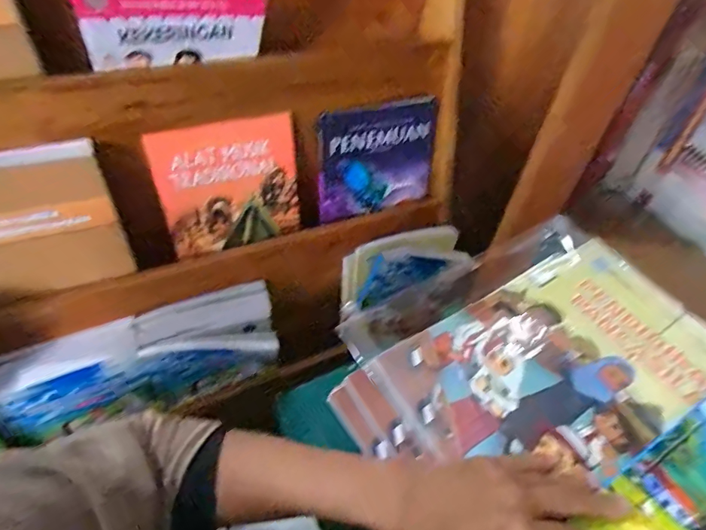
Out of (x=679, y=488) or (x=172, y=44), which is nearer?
(x=679, y=488)

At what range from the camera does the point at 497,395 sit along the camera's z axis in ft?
1.111

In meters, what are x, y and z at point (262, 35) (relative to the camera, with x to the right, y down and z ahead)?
(-0.119, -0.302, 0.562)

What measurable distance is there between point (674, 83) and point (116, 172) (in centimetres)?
78.6

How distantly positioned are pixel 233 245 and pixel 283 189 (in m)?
0.125

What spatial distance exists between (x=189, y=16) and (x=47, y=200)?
0.958 ft

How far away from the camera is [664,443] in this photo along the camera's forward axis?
313 millimetres

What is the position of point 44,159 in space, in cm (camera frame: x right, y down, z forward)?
(-37.8, -12.9, 52.6)

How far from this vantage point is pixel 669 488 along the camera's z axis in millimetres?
290

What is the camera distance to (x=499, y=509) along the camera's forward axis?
0.249 m

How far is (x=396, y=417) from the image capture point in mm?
326

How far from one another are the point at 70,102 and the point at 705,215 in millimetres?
886

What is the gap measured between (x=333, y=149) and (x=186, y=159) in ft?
0.761

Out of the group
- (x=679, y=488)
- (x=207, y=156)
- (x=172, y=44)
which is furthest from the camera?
(x=207, y=156)

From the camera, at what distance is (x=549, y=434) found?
319 millimetres

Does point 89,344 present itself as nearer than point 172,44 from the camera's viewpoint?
No

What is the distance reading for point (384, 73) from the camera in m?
0.699

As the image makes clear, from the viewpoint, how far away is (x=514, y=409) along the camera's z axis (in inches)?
13.04

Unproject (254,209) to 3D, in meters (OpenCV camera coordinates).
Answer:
(-0.164, -0.091, 0.708)

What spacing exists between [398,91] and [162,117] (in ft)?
1.221

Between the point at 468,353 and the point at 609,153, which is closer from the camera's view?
the point at 468,353

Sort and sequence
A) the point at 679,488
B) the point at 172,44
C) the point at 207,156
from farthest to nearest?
the point at 207,156, the point at 172,44, the point at 679,488

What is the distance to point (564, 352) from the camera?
370mm
